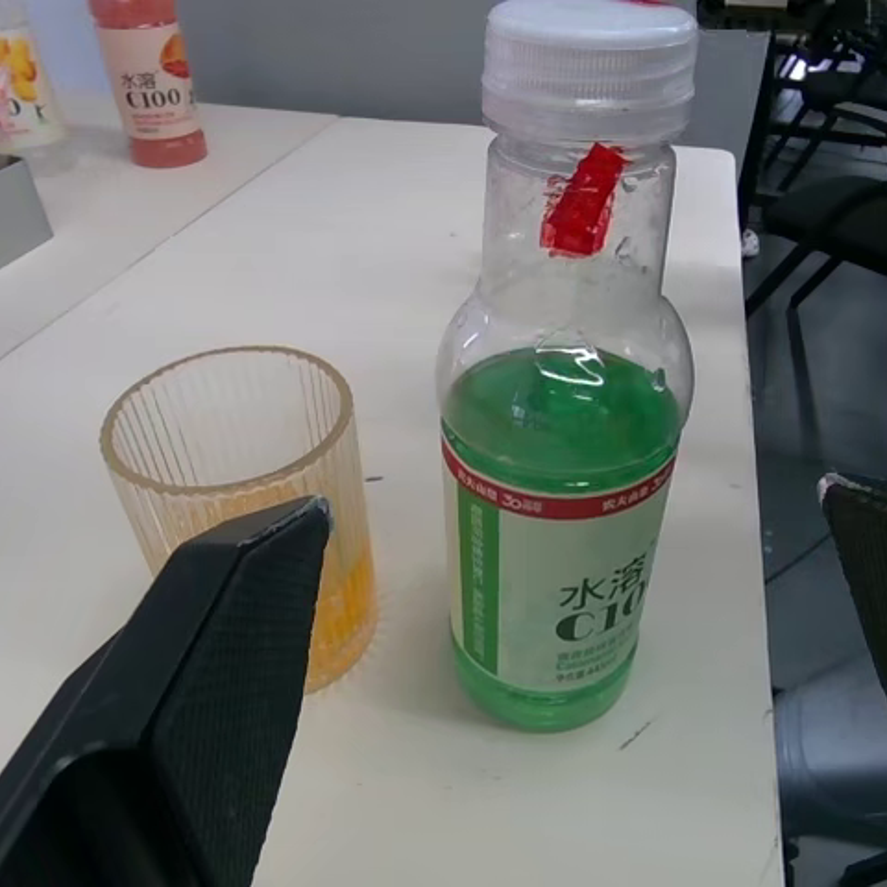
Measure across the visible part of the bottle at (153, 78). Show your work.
Actual span ≈ 6.0 cm
Endpoints: (114, 88), (189, 69)
Span in the image = √((189 - 114)² + (88 - 69)²) = 77 px
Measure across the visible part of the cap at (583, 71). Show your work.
Actual span ≈ 3.8 cm
Endpoints: (485, 71), (693, 71)
Span in the image = 693 - 485 = 208 px
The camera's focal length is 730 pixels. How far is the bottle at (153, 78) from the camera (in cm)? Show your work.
Distance = focal length · actual span / span in the image = 730 · 6.0 / 77 = 56.9 cm
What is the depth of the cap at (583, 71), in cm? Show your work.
Distance = focal length · actual span / span in the image = 730 · 3.8 / 208 = 13.3 cm
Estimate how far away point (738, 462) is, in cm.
33.1
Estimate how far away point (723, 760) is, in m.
0.224
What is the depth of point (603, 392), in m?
0.163
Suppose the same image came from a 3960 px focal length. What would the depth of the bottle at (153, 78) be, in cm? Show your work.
Distance = focal length · actual span / span in the image = 3960 · 6.0 / 77 = 308.6 cm
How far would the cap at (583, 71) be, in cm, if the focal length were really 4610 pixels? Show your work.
Distance = focal length · actual span / span in the image = 4610 · 3.8 / 208 = 84.2 cm
